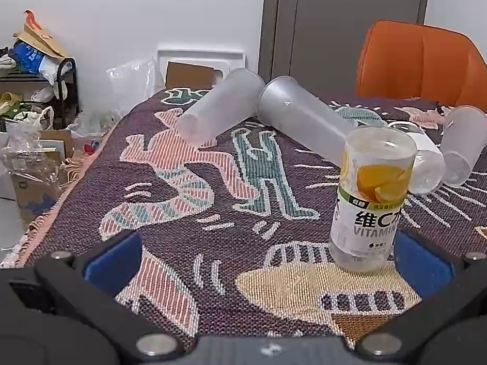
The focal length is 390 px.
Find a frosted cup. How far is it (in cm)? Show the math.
Position in the image: (229, 105)
Edge pixels: (208, 92), (236, 124)
Size in pixels = sqrt((236 - 208)**2 + (124 - 92)**2) = 43 px
Physical size ~ 6.4 cm
Distance from the camera = focal length * physical size / size in pixels = 390 * 6.4 / 43 = 58.0 cm
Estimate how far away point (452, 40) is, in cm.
104.0
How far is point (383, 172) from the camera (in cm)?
28.2
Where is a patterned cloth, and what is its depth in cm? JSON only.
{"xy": [232, 219], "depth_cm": 38.7}
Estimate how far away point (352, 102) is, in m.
0.749
